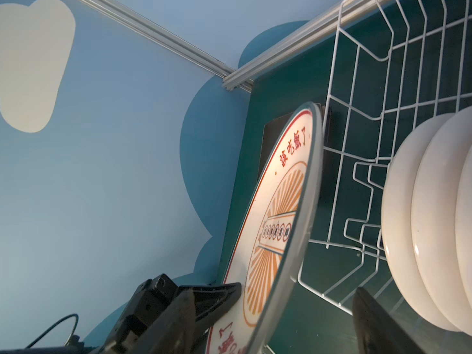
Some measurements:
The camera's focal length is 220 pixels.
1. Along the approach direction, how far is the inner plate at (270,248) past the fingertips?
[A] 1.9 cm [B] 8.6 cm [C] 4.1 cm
[B]
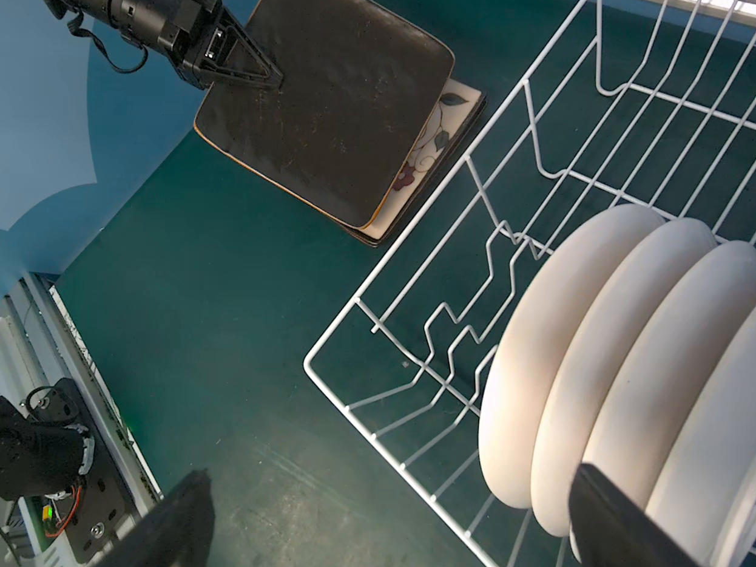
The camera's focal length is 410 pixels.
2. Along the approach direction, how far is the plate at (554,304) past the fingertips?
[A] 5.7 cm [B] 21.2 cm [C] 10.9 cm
[C]
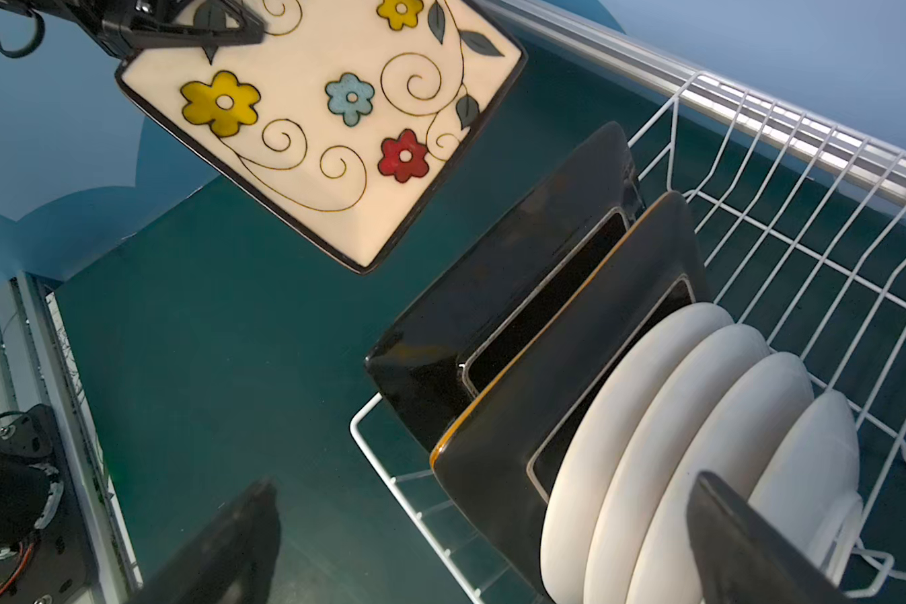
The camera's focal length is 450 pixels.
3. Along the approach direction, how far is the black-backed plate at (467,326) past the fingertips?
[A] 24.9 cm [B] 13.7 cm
[B]
